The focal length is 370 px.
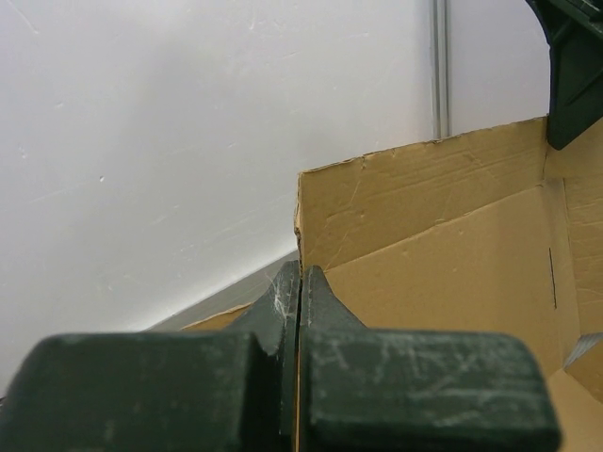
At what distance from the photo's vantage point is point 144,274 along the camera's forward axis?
0.568 m

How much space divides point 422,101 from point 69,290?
764 mm

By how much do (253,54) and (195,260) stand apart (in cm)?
34.3

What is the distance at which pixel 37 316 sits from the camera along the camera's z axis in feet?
1.638

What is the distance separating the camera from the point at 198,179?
57.7 centimetres

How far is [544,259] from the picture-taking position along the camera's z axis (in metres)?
0.309

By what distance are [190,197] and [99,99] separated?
18.1 centimetres

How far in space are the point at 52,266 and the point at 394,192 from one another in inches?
19.24

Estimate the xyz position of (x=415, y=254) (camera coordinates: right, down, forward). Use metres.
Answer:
(0.069, 0.017, 0.226)

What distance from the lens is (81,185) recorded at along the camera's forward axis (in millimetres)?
487

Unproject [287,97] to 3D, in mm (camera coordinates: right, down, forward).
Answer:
(-25, -222, 627)

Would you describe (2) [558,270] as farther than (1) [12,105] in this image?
No

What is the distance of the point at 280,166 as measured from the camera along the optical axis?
65.5 centimetres

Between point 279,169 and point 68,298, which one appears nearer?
point 68,298

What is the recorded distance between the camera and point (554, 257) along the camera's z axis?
0.316 m

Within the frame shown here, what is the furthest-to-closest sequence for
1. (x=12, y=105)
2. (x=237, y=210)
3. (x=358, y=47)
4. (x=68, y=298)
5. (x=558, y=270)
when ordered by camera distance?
(x=358, y=47) > (x=237, y=210) > (x=68, y=298) > (x=12, y=105) > (x=558, y=270)

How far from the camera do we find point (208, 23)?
20.58 inches

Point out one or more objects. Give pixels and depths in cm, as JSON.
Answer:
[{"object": "raised panel", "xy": [443, 245], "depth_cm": 24.0}]
